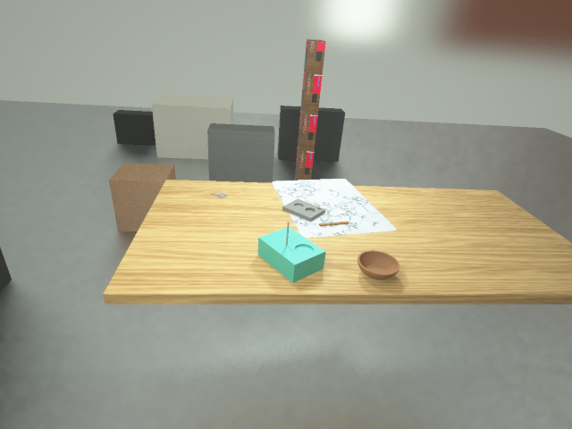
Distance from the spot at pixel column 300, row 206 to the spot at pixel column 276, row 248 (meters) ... 0.313
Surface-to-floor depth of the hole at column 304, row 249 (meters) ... 0.005
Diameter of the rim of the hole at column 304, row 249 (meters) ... 0.044
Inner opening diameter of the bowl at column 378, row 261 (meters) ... 0.086
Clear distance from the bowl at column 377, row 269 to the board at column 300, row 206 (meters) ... 0.220
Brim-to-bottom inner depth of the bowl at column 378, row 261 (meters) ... 0.027
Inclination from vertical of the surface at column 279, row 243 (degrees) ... 90
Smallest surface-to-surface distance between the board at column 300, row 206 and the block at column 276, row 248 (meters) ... 0.137
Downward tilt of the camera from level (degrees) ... 28
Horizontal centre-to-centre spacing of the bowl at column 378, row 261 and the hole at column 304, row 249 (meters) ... 0.171
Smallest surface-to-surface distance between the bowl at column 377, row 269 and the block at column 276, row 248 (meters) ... 0.074
